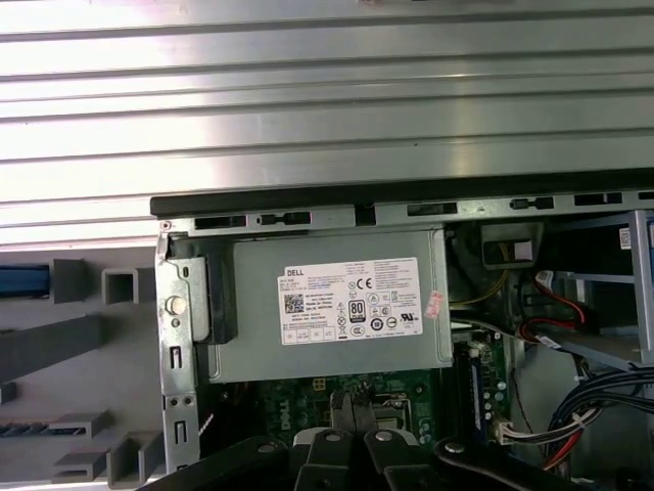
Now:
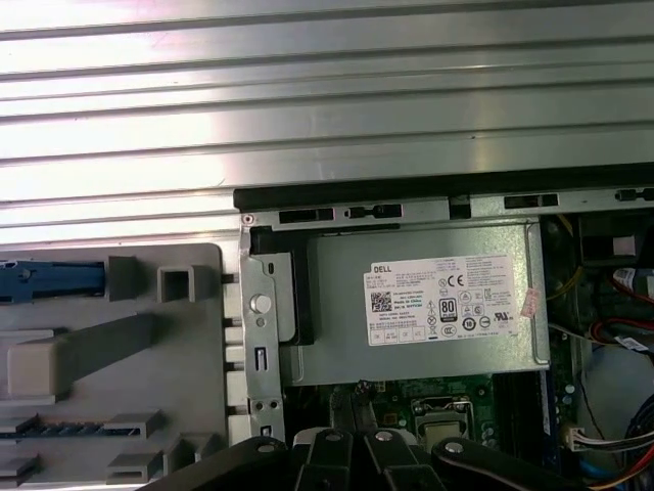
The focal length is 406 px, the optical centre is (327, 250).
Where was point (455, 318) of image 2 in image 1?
[363, 319]
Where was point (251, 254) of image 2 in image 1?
[168, 258]
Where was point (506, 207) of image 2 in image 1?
[409, 214]
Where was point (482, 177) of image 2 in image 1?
[388, 186]
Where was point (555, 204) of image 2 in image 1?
[454, 211]
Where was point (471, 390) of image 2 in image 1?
[409, 387]
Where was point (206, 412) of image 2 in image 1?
[153, 411]
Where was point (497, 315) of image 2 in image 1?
[403, 316]
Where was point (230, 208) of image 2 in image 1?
hidden
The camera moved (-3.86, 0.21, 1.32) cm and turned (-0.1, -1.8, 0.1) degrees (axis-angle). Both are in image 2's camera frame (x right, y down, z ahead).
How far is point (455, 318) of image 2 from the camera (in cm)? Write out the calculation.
Same point in image 1: (363, 319)
Lens distortion: small
With the camera's turn undone = (363, 319) rotated by (0.1, 1.8, -0.1) degrees = (376, 318)
Disparity in x = 376 − 455 = -79 px
Pixels from centre = 376 − 327 = 49 px
Depth = (focal length × move right − pixels from centre × move ahead) ÷ disparity = (406 × (-3.86) − 49 × 1.32) ÷ (-79) = (-1567.16 − 64.68) ÷ (-79) = -1631.84 ÷ (-79) = 20.7 cm
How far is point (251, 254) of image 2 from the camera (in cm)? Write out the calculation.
Same point in image 1: (168, 258)
Lens distortion: small
With the camera's turn undone = (168, 258) rotated by (0.1, 1.8, -0.1) degrees = (183, 257)
Disparity in x = 183 − 251 = -68 px
Pixels from centre = 183 − 327 = -144 px
Depth = (focal length × move right − pixels from centre × move ahead) ÷ disparity = (406 × (-3.86) − (-144) × 1.32) ÷ (-68) = (-1567.16 − (-190.08)) ÷ (-68) = -1377.08 ÷ (-68) = 20.3 cm
